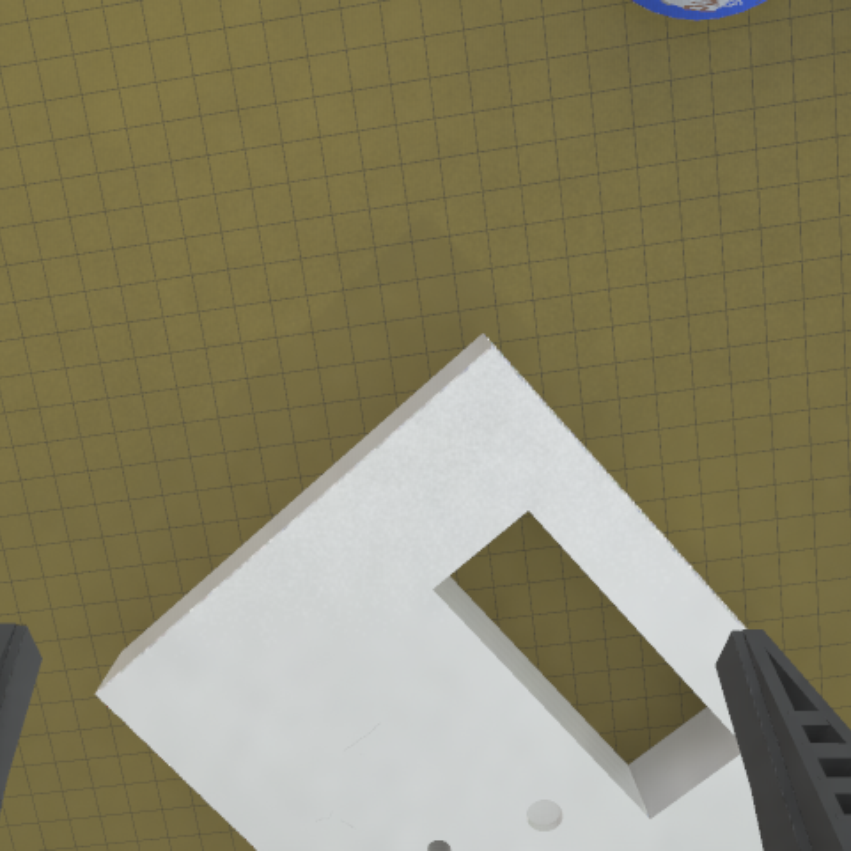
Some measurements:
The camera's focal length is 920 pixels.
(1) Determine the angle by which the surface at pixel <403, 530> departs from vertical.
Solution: 90 deg
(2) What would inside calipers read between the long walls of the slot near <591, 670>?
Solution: 3 centimeters
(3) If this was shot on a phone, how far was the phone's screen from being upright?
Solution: 77 deg
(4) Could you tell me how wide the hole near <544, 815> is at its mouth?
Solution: 1 centimeter
